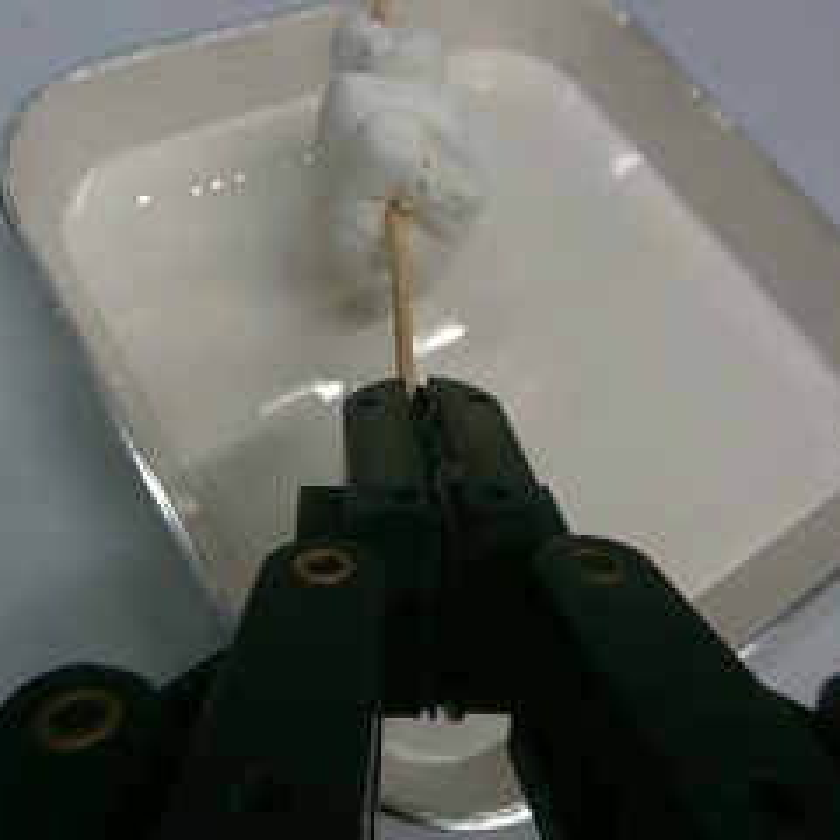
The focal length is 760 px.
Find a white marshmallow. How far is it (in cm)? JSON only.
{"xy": [386, 50], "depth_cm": 12.1}
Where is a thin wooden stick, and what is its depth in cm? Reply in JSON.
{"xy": [397, 218], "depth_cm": 11.5}
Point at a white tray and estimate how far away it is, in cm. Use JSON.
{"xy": [712, 365], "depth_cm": 16.2}
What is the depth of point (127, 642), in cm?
12.0
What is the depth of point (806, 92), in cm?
21.4
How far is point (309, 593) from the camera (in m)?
0.068
